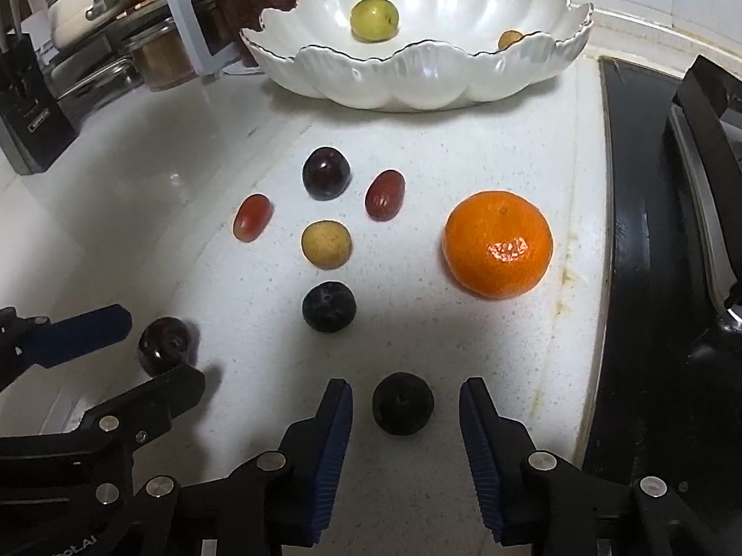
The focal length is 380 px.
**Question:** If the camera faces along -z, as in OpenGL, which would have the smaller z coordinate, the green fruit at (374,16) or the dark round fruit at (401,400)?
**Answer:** the green fruit

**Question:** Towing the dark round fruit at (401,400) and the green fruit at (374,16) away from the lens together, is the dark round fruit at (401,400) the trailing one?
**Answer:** yes

